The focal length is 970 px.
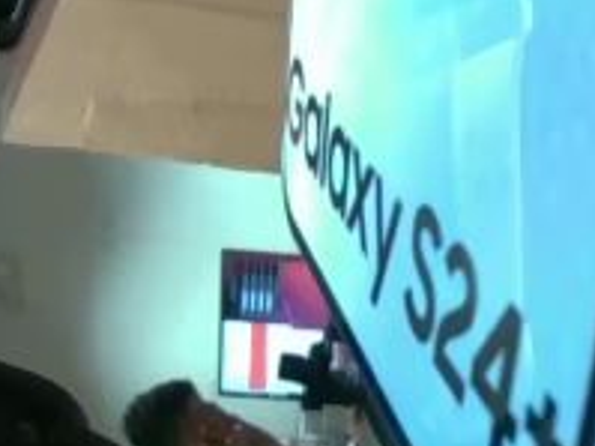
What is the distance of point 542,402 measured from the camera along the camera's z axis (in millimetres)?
44

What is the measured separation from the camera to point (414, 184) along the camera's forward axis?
63 mm

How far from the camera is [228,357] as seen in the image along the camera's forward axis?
8.447ft

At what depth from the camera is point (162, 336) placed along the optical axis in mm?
3710

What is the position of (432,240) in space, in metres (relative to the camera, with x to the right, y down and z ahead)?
(0.008, 0.001, 0.059)

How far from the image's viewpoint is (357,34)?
0.079m

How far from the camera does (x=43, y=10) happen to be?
0.241 m

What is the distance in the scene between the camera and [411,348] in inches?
2.47

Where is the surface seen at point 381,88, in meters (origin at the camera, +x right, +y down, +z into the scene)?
(0.006, -0.010, 0.072)

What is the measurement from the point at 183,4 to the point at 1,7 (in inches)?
25.21

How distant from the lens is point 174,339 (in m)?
3.709

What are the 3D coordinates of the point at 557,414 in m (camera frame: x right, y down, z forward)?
(0.012, 0.009, 0.042)

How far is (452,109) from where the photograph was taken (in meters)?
0.057

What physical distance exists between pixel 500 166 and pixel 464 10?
0.012 meters
